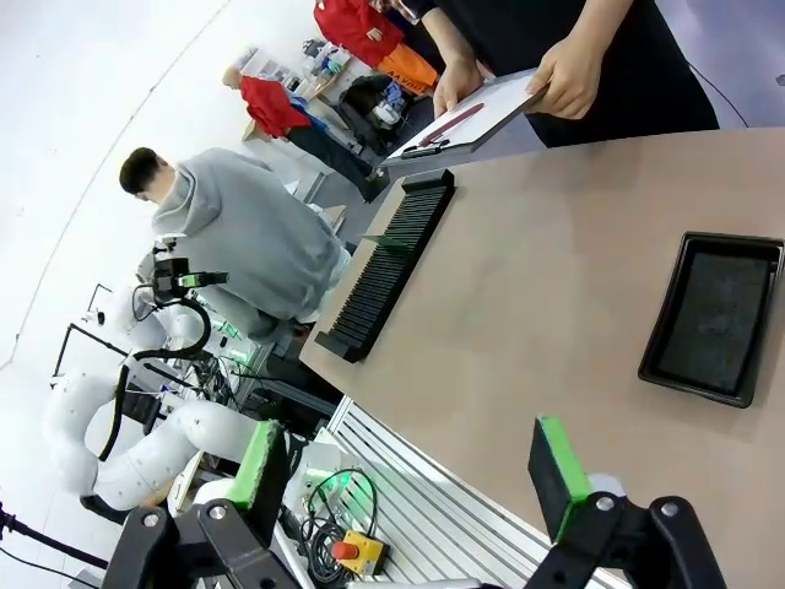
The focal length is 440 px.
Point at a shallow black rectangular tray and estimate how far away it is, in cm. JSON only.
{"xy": [704, 349], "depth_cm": 39.3}
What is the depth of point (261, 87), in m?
3.072
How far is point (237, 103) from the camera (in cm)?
455.7
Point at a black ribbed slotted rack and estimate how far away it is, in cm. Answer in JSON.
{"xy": [350, 340], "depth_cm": 95.5}
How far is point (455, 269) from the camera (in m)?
0.835
